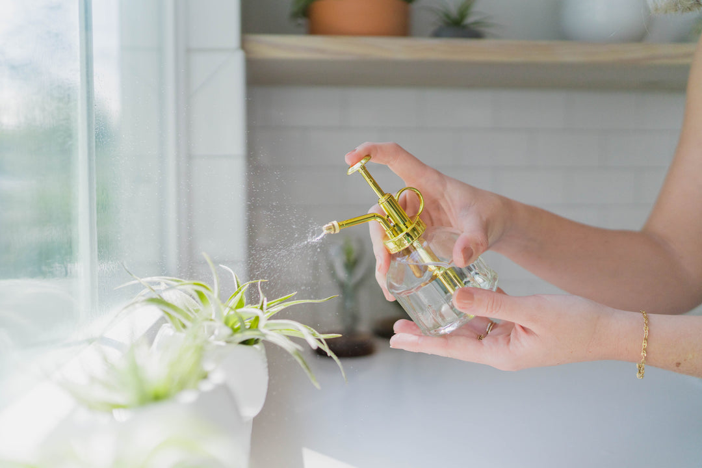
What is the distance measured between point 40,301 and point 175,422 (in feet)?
0.56

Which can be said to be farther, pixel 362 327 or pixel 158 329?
pixel 362 327

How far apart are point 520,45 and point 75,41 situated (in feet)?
1.82

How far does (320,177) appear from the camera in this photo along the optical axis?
2.63 ft

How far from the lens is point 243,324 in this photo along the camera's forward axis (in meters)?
0.37

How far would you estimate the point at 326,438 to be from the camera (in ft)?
1.69

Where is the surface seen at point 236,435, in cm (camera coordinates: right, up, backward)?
(-5, -9, -23)

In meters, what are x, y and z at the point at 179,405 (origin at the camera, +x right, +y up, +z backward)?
(-0.07, -0.07, -0.21)

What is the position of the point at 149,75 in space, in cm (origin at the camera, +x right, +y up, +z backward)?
(-23, 18, -58)

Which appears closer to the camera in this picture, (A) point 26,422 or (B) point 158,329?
(A) point 26,422

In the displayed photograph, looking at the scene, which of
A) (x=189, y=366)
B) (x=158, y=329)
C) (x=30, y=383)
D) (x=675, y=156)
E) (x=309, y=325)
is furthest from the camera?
(x=309, y=325)

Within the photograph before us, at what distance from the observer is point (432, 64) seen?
708 millimetres

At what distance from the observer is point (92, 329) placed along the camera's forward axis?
0.41 meters

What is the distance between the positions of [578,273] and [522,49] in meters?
0.31

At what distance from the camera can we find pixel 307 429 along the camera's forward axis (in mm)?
539

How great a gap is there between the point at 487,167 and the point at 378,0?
0.34m

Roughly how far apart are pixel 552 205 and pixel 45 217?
0.81m

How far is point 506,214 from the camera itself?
0.56 meters

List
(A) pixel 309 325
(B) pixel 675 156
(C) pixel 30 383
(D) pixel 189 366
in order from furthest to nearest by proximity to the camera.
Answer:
(A) pixel 309 325 > (B) pixel 675 156 > (C) pixel 30 383 > (D) pixel 189 366

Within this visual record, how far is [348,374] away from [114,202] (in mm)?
380

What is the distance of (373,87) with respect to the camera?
2.72 ft

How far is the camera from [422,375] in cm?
71
